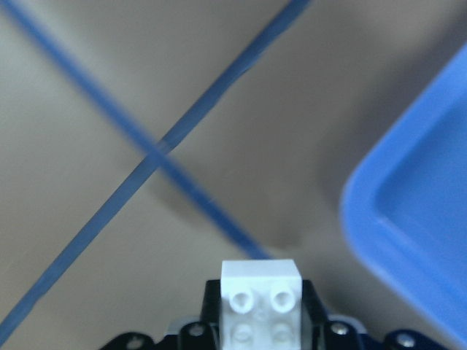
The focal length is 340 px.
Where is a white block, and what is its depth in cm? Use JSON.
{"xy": [260, 289], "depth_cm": 14.1}
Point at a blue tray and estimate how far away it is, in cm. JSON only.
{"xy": [404, 203], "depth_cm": 20.7}
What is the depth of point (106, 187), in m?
0.22
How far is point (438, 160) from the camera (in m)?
0.20
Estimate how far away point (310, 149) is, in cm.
21.1
